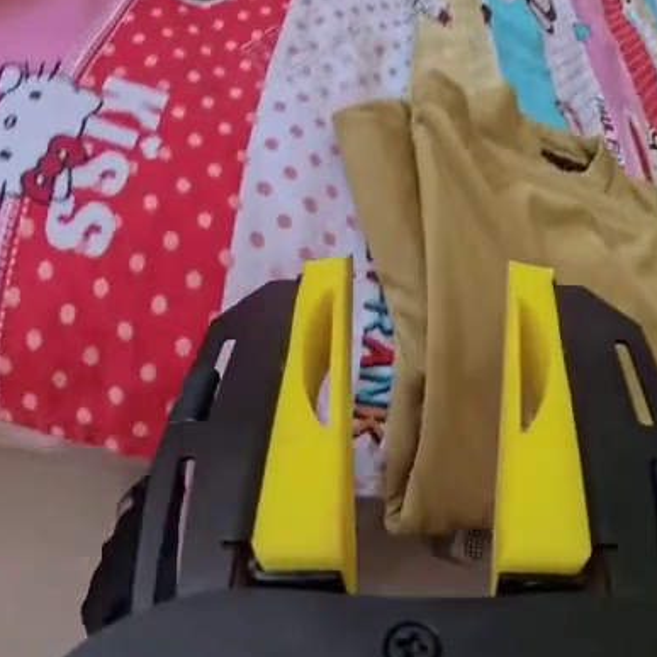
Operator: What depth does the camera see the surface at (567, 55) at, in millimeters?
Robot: 555 millimeters
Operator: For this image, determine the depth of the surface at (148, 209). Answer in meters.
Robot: 0.241 meters
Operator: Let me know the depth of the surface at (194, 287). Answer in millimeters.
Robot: 244 millimeters
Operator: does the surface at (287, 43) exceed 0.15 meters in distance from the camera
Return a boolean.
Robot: True
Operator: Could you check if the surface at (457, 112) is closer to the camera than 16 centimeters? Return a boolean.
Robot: False
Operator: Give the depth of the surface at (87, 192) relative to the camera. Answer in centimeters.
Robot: 23.0 centimeters
